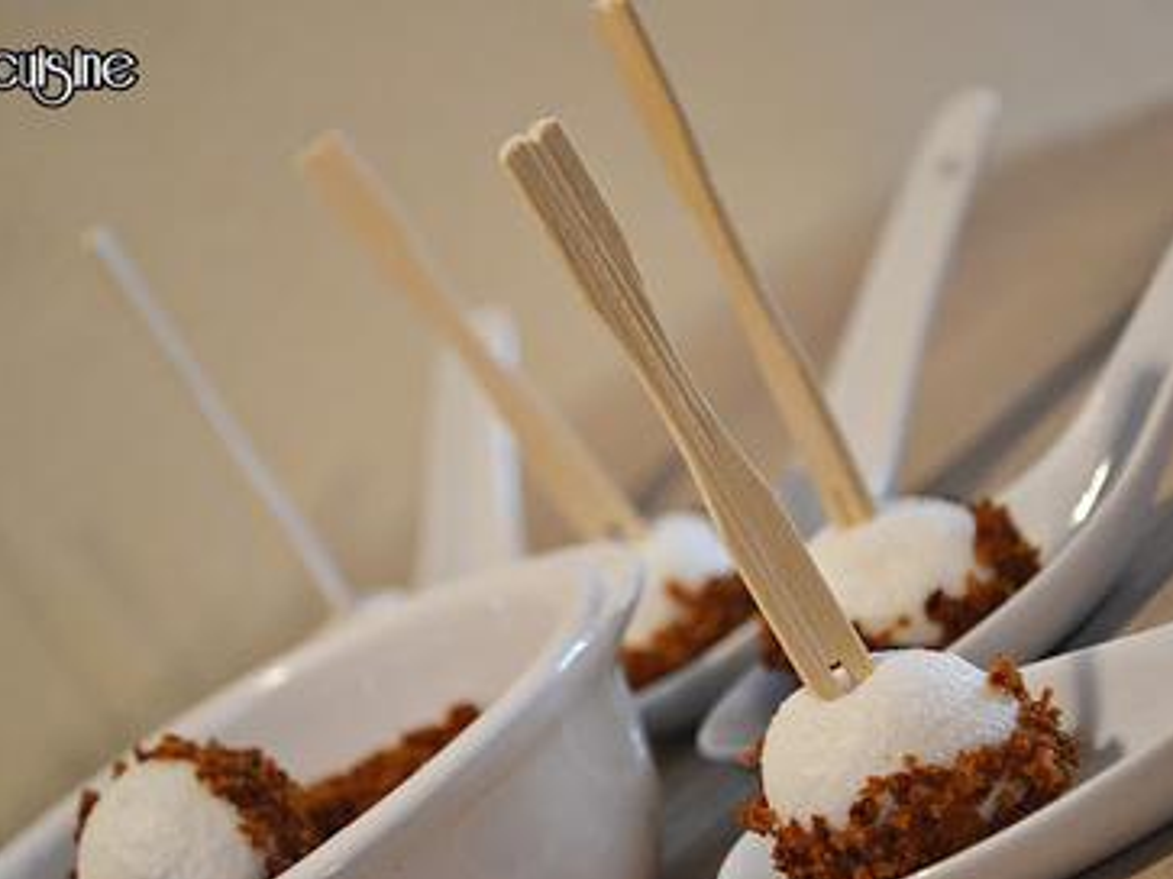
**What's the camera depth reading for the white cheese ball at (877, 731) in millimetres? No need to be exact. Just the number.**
332

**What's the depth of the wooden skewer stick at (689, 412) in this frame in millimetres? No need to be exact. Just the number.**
333

